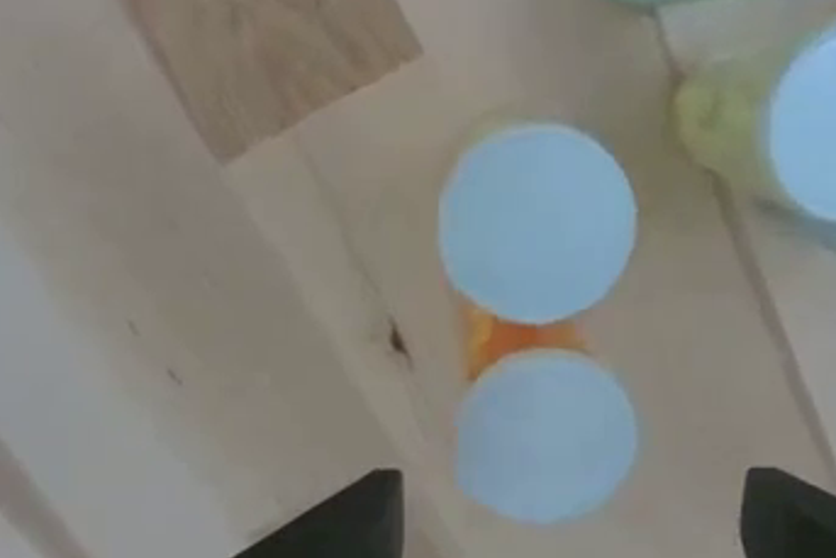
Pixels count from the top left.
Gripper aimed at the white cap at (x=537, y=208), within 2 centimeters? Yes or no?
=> no
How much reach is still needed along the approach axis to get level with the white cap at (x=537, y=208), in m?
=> 0.008 meters
